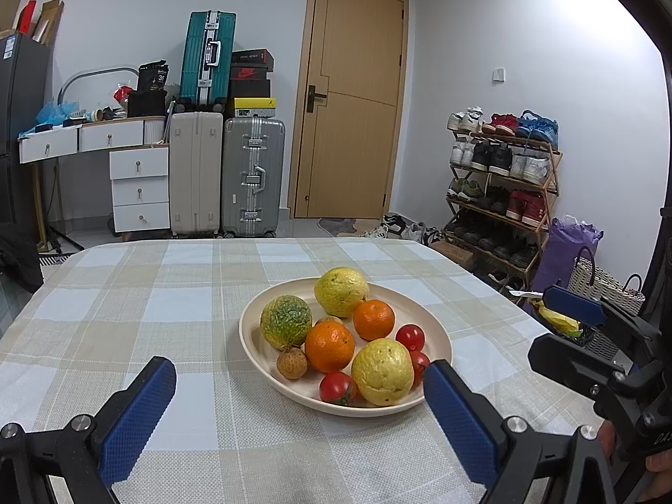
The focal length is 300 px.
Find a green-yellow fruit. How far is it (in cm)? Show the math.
Location: (286, 322)
Opposite edges: (260, 322), (311, 322)
Apparent size = 311 − 260 = 51 px
Physical size ≈ 4.3 cm
Depth = focal length × physical size ÷ apparent size = 300 × 4.3 ÷ 51 = 25.3 cm
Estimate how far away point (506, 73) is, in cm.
113.8
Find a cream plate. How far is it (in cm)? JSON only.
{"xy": [437, 338], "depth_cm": 26.8}
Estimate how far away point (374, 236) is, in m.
1.853
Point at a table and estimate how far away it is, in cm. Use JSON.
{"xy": [171, 309], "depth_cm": 30.4}
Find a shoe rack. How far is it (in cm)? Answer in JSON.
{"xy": [500, 188], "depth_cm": 129.9}
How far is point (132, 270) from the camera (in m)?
0.370
